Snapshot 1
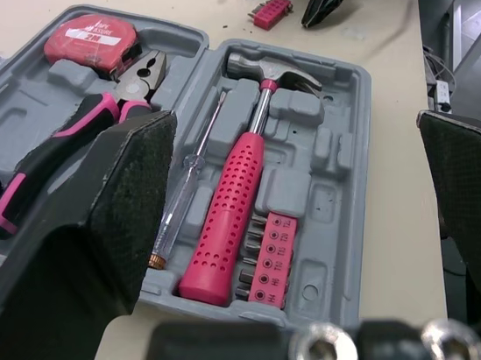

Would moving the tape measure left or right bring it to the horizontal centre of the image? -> right
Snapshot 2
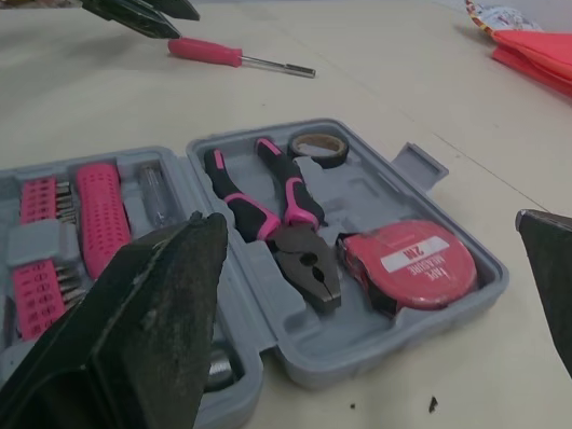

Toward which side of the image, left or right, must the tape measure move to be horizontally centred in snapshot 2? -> left
